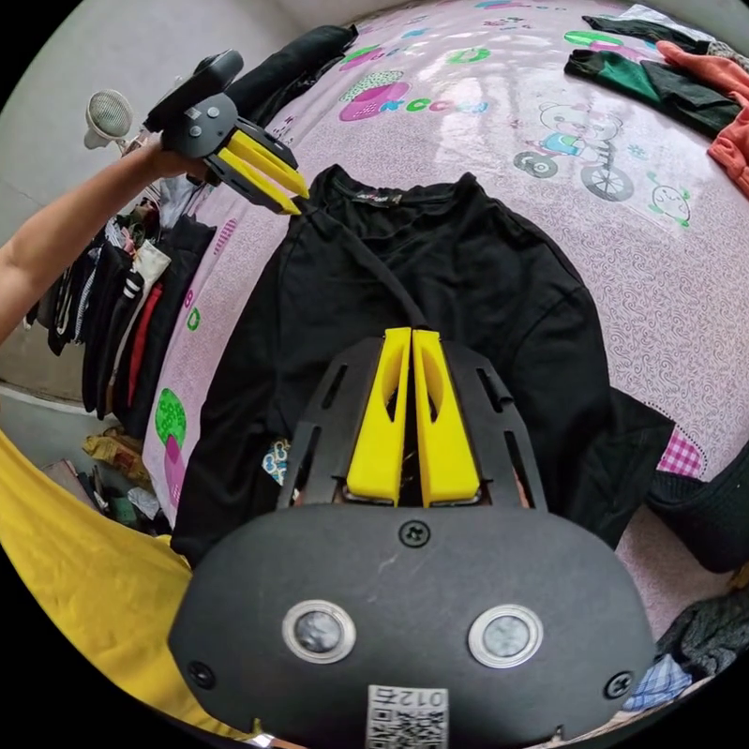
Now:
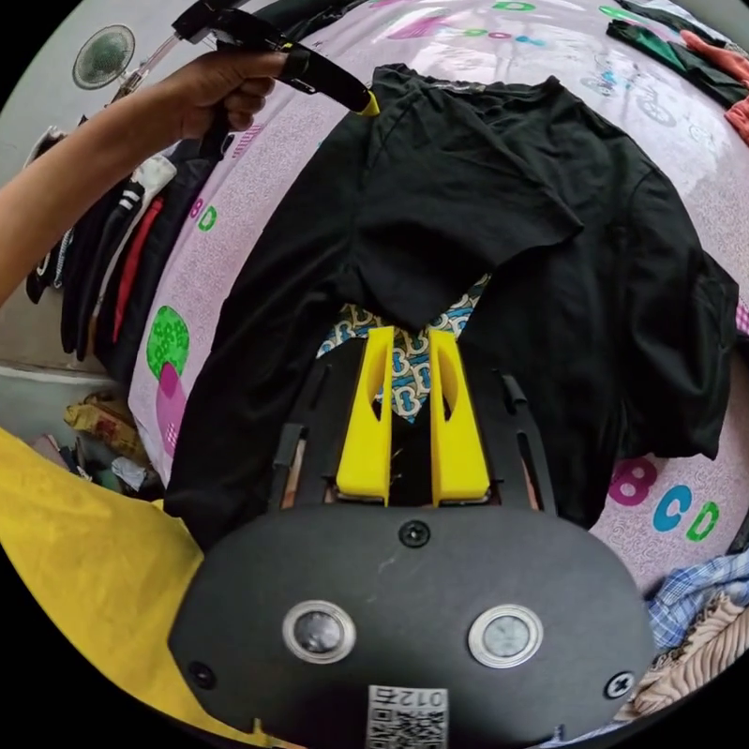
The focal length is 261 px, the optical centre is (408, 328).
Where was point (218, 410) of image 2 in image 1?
[206, 485]
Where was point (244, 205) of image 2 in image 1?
[218, 313]
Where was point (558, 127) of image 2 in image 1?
[464, 245]
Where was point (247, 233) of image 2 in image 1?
[220, 344]
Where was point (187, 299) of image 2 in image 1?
[182, 387]
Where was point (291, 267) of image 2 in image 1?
[244, 390]
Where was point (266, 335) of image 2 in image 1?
[231, 441]
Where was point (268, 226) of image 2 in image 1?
[228, 349]
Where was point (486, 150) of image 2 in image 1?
[385, 289]
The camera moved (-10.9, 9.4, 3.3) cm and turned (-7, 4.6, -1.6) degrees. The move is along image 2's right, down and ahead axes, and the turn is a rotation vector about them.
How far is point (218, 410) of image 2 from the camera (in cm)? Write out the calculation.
Same point in image 1: (206, 485)
Lens distortion: too large to triangulate
Depth by eye ≈ 23.9 cm
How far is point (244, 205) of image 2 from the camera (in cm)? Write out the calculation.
Same point in image 1: (218, 313)
Lens distortion: too large to triangulate
Depth by eye ≈ 29.9 cm
